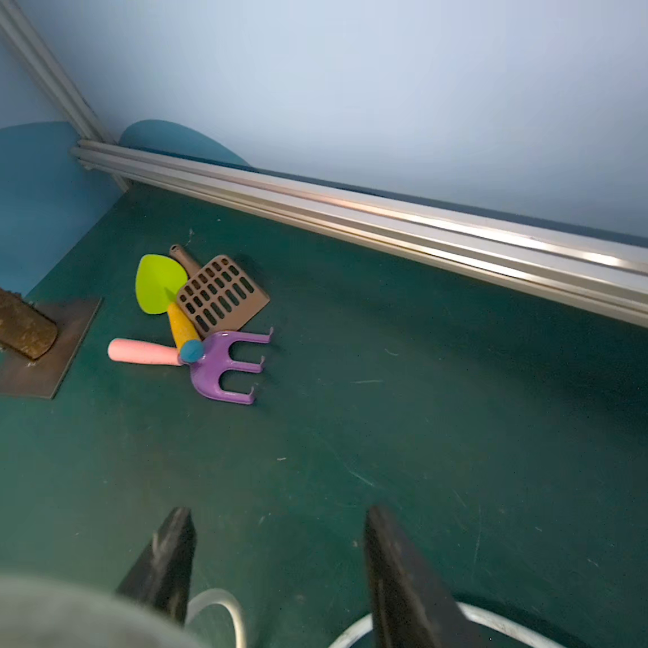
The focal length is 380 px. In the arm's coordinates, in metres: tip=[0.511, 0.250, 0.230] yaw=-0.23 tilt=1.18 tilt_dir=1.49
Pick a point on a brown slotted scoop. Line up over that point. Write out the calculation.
Brown slotted scoop: pixel (220, 300)
Spot straight below the gripper: (385, 609)
Offset right in the image: about -0.137 m
Offset up in the image: about 0.276 m
Image right, in the arm's axes = (cos(yaw), sin(yaw)) = (cos(-0.23), sin(-0.23)) = (0.974, -0.228)
Image up, in the arm's axes = (-sin(yaw), cos(yaw)) = (0.228, 0.974)
Move = offset right * image right + offset up * image up = -0.137 * (0.974, -0.228) + 0.276 * (0.228, 0.974) = (-0.071, 0.300) m
New position = tip + move = (0.511, 0.250) + (-0.071, 0.300) = (0.440, 0.550) m
Distance to move = sqrt((-0.071)^2 + 0.300^2) = 0.308 m
Lined up already (within 0.02 m)? 0.308 >= 0.02, so no
